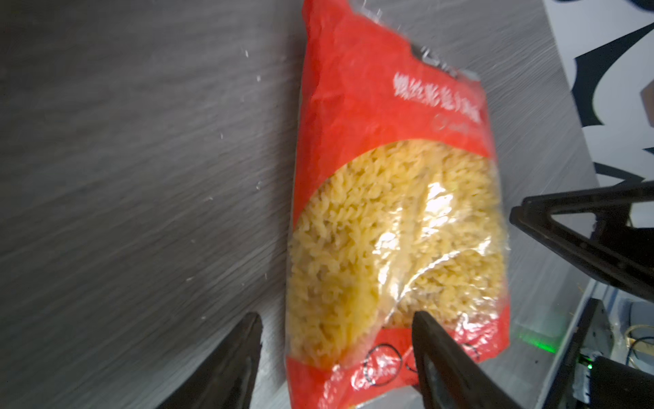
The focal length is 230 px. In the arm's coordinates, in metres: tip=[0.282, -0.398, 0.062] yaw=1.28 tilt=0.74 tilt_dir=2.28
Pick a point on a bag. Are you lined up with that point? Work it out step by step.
Bag: pixel (398, 237)
Going straight down, the gripper lands at: (326, 321)
Gap right in the image ≈ 0.032 m
Gap up in the image ≈ 0.034 m
Image right, in the arm's axes = (cos(yaw), sin(yaw)) = (cos(1.28), sin(1.28)) = (0.287, 0.958)
Image up, in the arm's axes = (-sin(yaw), cos(yaw)) = (-0.958, 0.287)
Move = gap right · image right + gap up · image up = 0.032 · (0.287, 0.958) + 0.034 · (-0.958, 0.287) = (-0.023, 0.040) m
Target = tip + move = (0.282, -0.398) + (-0.023, 0.040) = (0.259, -0.358) m
Distance to move = √((-0.023)² + 0.040²) = 0.046 m
Lined up (within 0.02 m)? 0.046 ≥ 0.02, so no
